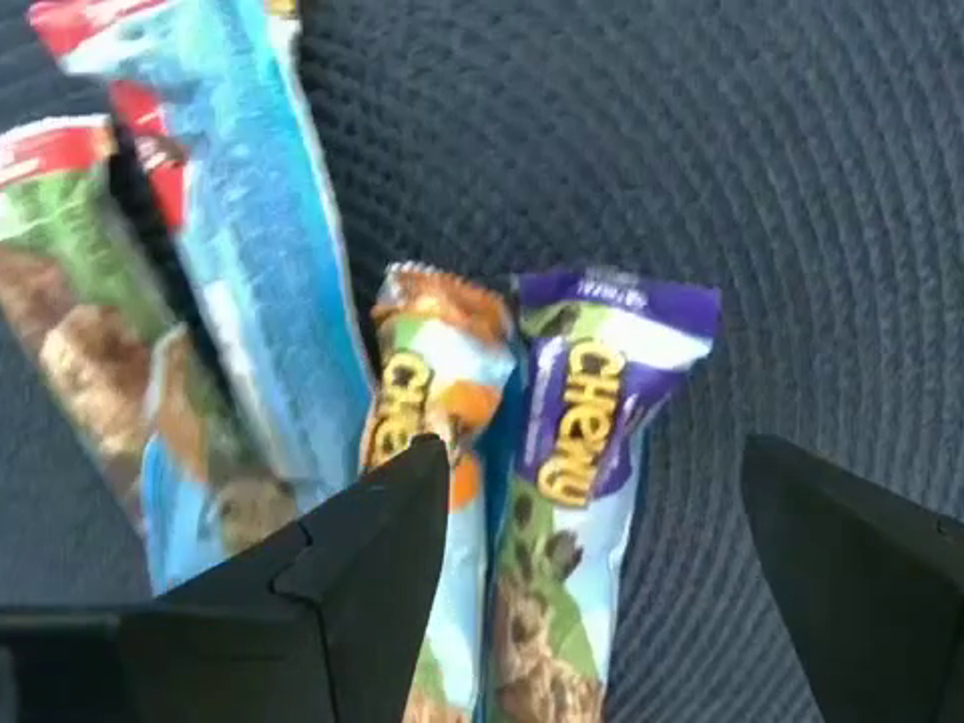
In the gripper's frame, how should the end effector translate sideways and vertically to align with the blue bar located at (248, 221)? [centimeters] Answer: 6.4 cm left; 3.7 cm up
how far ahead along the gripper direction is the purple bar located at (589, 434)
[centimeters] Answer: about 1.7 cm
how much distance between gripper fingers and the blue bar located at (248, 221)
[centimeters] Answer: about 7.8 cm
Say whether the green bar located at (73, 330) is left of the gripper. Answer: yes
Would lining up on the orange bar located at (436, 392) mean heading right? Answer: no
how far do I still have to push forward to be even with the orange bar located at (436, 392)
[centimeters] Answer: about 1.5 cm
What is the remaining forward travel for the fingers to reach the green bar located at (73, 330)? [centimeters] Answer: about 1.8 cm
